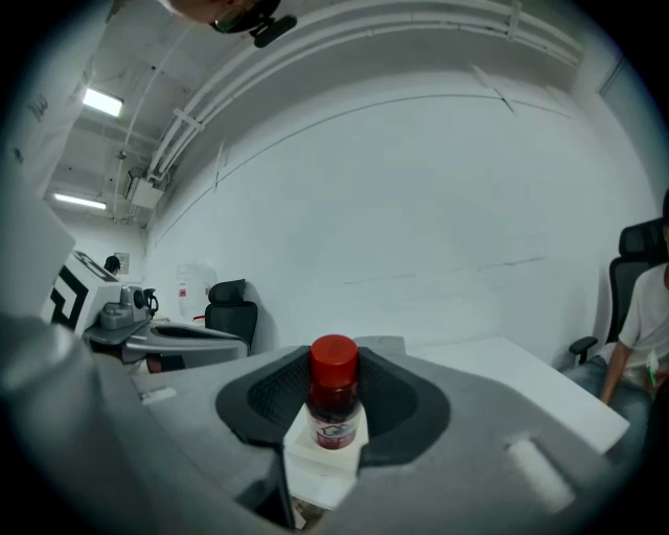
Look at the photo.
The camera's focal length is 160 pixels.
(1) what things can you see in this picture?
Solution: there's a capped bottle, a gripper, black office chairs, a white table, a seated person, ceiling lights and pipes.
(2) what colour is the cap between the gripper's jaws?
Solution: red
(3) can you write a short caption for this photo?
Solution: a gripper's dark jaws close around a small bottle in a white-walled room.
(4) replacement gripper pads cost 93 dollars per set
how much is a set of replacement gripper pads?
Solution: 93 dollars
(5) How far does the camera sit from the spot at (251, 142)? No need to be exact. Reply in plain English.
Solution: I'd estimate 45 inches.
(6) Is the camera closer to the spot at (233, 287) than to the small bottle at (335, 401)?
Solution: No
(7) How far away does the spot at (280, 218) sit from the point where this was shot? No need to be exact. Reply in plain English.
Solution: The spot at (280, 218) sits about 36 inches away.
